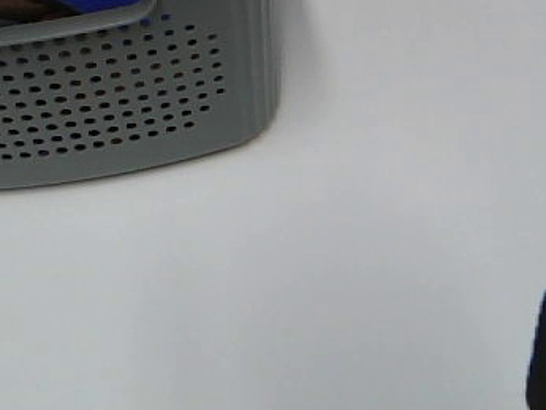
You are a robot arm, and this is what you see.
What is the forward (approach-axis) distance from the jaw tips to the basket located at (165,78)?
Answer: 0.286 m.
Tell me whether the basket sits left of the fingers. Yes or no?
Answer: Yes.
